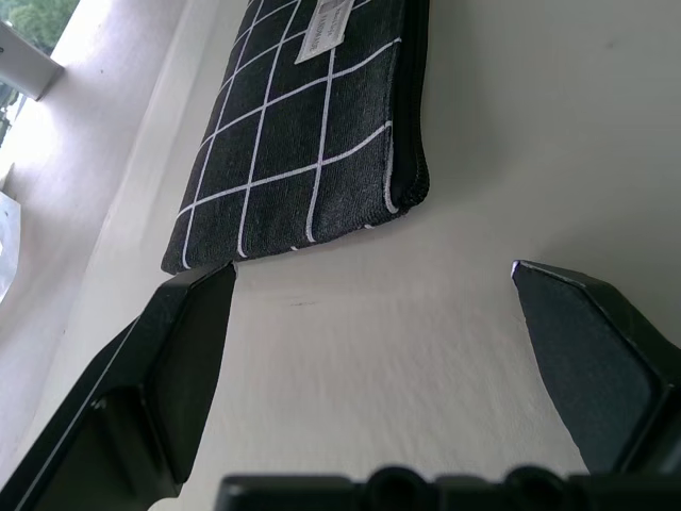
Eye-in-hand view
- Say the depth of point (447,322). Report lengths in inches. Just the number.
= 4.6
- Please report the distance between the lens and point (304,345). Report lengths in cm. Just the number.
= 14.1
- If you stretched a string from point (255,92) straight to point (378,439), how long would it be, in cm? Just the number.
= 16.0
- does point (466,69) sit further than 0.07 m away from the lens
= Yep.
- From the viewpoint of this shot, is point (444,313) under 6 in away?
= Yep.
